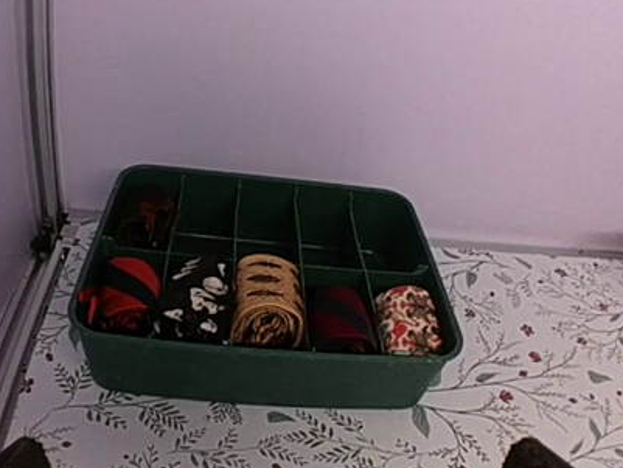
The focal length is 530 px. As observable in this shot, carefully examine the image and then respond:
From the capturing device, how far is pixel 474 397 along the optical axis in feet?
1.539

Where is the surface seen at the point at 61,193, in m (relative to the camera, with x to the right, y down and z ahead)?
(-0.299, -0.047, 0.585)

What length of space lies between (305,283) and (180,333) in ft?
0.439

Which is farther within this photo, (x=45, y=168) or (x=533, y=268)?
(x=533, y=268)

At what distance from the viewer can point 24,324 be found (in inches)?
17.77

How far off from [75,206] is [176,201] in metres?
0.164

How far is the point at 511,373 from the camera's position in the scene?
19.62 inches

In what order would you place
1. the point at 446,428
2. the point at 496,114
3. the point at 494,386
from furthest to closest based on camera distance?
the point at 496,114 → the point at 494,386 → the point at 446,428

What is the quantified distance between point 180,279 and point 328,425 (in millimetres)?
170

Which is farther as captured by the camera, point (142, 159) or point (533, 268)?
point (533, 268)

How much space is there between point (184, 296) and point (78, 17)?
31.0 cm

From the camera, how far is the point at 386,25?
0.513 m

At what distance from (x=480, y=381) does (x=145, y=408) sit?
0.310m

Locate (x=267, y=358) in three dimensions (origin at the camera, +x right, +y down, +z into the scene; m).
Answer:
(-0.030, 0.088, 0.368)

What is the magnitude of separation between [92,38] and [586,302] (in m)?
0.654

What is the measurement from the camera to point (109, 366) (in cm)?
37.6

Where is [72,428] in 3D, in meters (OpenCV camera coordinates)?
(-0.184, 0.154, 0.367)

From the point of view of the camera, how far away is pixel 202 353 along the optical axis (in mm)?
365

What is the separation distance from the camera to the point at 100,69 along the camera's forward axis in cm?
50.4

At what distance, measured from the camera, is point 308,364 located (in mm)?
381

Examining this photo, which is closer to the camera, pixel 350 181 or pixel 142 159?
pixel 142 159

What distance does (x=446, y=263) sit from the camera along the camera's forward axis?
626 millimetres

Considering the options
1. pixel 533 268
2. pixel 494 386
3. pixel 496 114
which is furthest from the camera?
pixel 533 268
